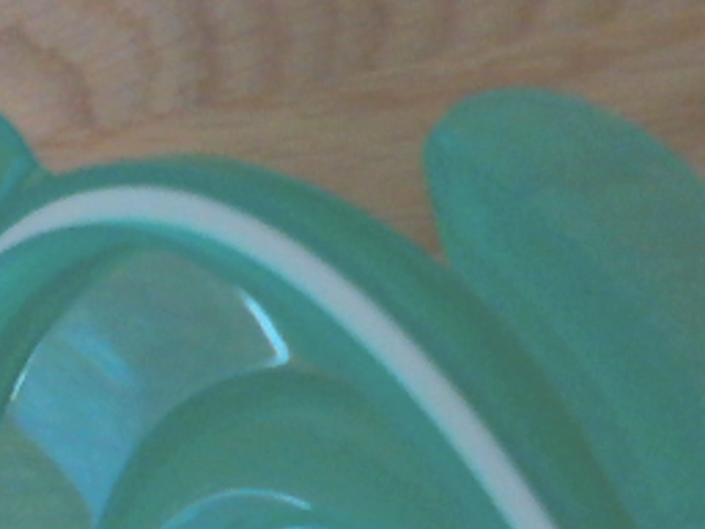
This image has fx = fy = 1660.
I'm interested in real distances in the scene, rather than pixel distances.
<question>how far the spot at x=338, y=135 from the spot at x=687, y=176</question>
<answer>I'd say 2.0 inches.</answer>
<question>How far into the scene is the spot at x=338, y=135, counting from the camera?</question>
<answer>Roughly 7.8 inches from the viewpoint.</answer>
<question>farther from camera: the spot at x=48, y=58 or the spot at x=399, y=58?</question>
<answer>The spot at x=48, y=58.</answer>
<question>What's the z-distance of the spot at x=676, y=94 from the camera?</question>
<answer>Its depth is about 6.5 inches.</answer>
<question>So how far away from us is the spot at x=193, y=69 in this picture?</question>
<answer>Its depth is about 8.6 inches.</answer>
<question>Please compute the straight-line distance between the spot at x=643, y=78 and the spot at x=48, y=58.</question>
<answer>4.2 inches</answer>
